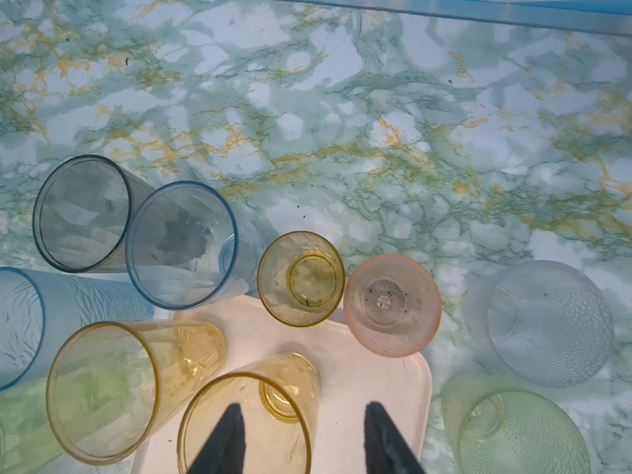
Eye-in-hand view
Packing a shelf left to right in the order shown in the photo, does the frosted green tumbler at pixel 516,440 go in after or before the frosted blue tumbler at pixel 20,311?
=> after
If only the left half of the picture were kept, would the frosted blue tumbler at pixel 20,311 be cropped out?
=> no
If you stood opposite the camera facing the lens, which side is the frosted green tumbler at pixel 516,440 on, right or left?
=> left
